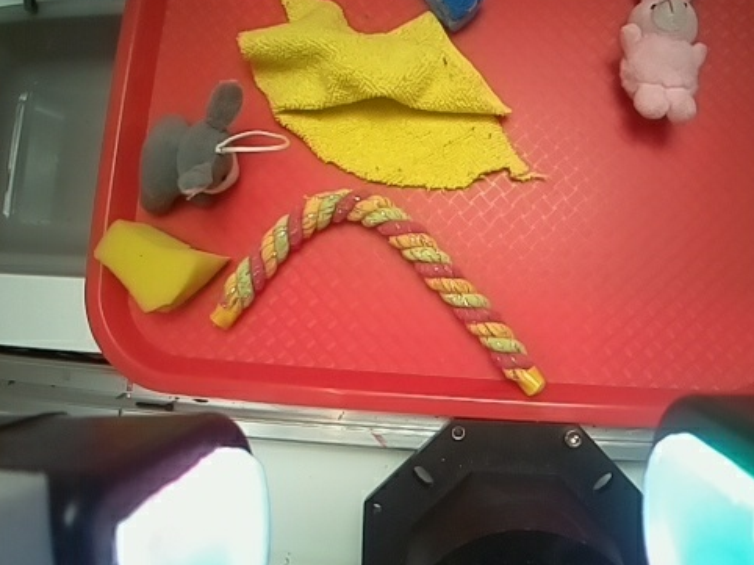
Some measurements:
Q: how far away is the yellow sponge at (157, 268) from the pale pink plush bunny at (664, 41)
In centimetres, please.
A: They're about 31.0 centimetres apart.
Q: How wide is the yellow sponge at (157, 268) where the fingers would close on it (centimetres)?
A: Close to 5.9 centimetres.
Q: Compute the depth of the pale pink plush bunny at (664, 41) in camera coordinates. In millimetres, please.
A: Roughly 287 millimetres.
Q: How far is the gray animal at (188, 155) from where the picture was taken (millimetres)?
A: It's 273 millimetres away.
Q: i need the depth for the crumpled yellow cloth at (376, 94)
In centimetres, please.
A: Maybe 28.8 centimetres.
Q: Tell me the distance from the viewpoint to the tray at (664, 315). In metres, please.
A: The camera is 0.293 metres from the tray at (664, 315).
